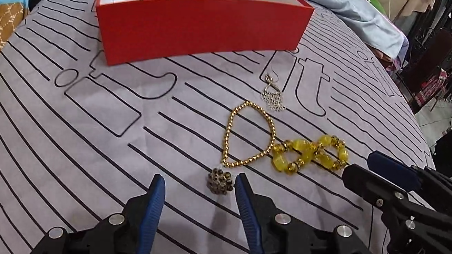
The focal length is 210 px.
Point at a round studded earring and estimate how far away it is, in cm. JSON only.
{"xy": [219, 183], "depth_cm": 13.4}
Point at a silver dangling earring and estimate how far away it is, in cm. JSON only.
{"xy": [273, 93], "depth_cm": 19.5}
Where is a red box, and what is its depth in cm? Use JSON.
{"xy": [199, 30], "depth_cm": 18.5}
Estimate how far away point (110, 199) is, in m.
0.13
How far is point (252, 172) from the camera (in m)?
0.15
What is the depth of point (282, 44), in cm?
22.8
